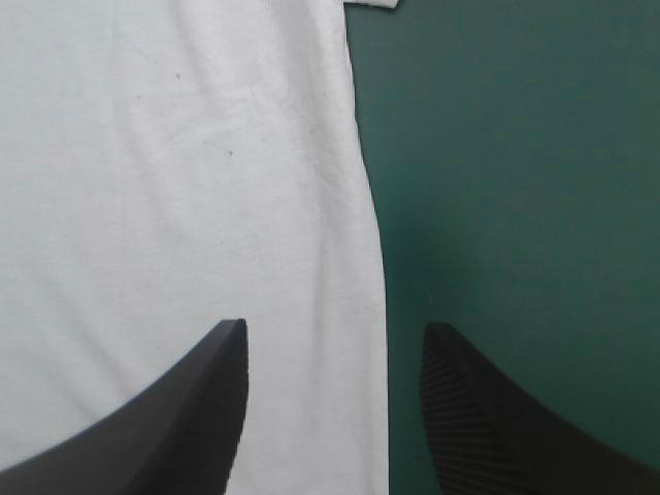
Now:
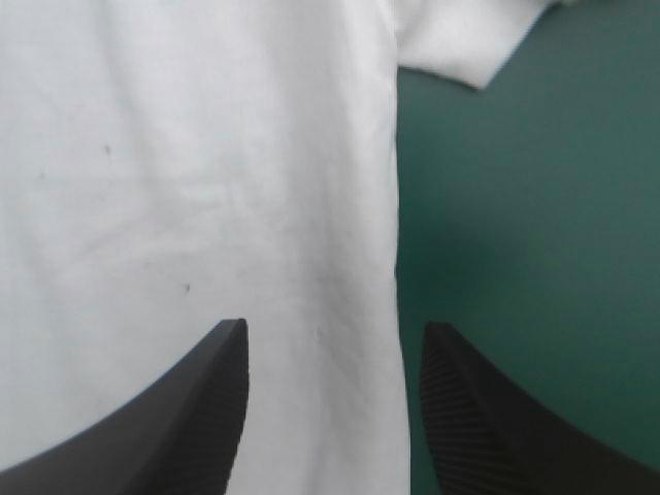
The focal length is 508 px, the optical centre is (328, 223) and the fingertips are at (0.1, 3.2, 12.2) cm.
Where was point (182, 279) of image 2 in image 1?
[227, 148]
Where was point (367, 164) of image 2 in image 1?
[330, 51]
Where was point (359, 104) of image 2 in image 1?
[322, 18]
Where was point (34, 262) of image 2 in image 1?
[135, 151]
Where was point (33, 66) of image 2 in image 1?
[132, 33]
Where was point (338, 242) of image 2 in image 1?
[319, 101]
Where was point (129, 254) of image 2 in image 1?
[194, 137]
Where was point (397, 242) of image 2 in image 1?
[354, 98]
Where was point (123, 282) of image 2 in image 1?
[191, 155]
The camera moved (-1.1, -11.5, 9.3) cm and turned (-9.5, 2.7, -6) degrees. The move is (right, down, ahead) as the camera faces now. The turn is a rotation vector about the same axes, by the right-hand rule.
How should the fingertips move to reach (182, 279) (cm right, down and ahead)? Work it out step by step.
Match in image 1: (227, 148)
Lens distortion: small
With the camera's turn undone = (227, 148) rotated by (9.5, -2.7, 6) degrees = (211, 46)
Disparity in y = 46 - 279 = -233 px
Pixels from centre = 46 - 223 = -177 px
Depth = (focal length * move down - pixels from centre * move ahead) / disparity = (508 * (-11.5) - (-177) * 9.3) / (-233) = (-5842 - (-1646.1)) / (-233) = -4195.9 / (-233) = 18.0 cm
Right of the camera = (x - centre x) * depth / focal length = (182 - 328) * 18.0 / 508 = -5.2 cm
Down from the camera = (y - centre y) * depth / focal length = (279 - 223) * 18.0 / 508 = 2.0 cm
Offset = (right, down, depth) - fingertips = (-5.2, 2.0, 18.0) - (0.1, 3.2, 12.2) = (-5.3, -1.2, 5.8) cm
If I closed now, would that point be between the fingertips? no
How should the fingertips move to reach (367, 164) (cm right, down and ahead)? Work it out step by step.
Match in image 1: (330, 51)
Lens distortion: small
With the camera's turn undone = (330, 51) rotated by (9.5, -2.7, 6) degrees = (329, -49)
Disparity in y = -49 - 164 = -213 px
Pixels from centre = -49 - 223 = -272 px
Depth = (focal length * move down - pixels from centre * move ahead) / disparity = (508 * (-11.5) - (-272) * 9.3) / (-213) = (-5842 - (-2529.6)) / (-213) = -3312.4 / (-213) = 15.6 cm
Right of the camera = (x - centre x) * depth / focal length = (367 - 328) * 15.6 / 508 = 1.2 cm
Down from the camera = (y - centre y) * depth / focal length = (164 - 223) * 15.6 / 508 = -1.8 cm
Offset = (right, down, depth) - fingertips = (1.2, -1.8, 15.6) - (0.1, 3.2, 12.2) = (1.1, -5.0, 3.4) cm
If I closed now, would that point be between the fingertips? no
